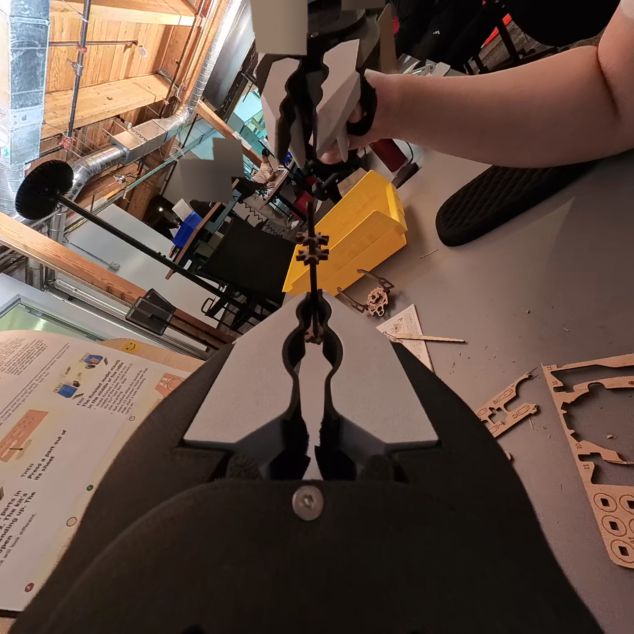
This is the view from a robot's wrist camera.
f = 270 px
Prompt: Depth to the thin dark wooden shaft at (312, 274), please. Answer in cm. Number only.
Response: 12.2

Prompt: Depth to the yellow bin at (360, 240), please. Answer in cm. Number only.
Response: 51.3

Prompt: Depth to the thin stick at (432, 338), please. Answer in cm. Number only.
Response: 34.5

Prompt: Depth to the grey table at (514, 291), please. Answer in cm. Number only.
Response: 30.1

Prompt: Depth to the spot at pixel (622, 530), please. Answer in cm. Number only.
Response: 16.2

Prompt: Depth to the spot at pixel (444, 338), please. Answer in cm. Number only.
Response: 33.8

